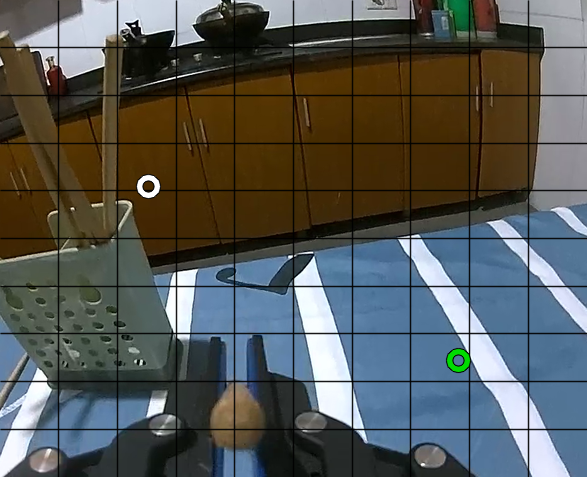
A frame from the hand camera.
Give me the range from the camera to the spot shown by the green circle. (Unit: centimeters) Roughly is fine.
29

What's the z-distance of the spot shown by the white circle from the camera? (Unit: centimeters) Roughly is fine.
141

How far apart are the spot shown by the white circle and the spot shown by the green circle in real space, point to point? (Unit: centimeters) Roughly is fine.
136

